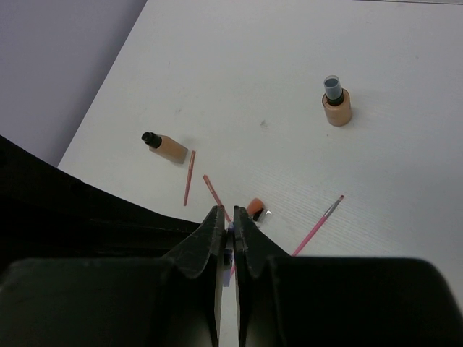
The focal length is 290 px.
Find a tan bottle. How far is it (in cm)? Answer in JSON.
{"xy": [161, 144], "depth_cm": 48.2}
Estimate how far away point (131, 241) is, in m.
0.135
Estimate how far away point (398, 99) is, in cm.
40.2
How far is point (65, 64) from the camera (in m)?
0.686
